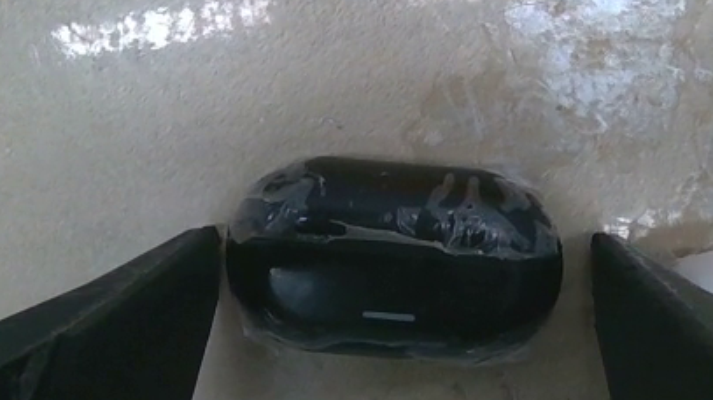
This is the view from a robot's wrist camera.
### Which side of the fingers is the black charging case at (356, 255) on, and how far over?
Left: 0.7 cm.

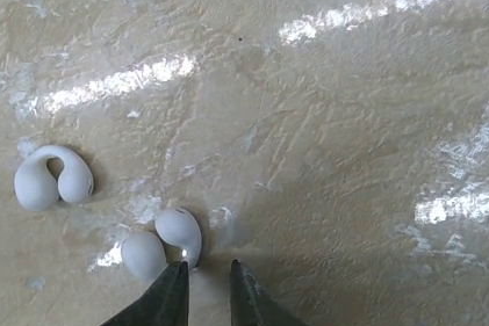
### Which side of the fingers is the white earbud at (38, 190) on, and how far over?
Left: 5.8 cm.

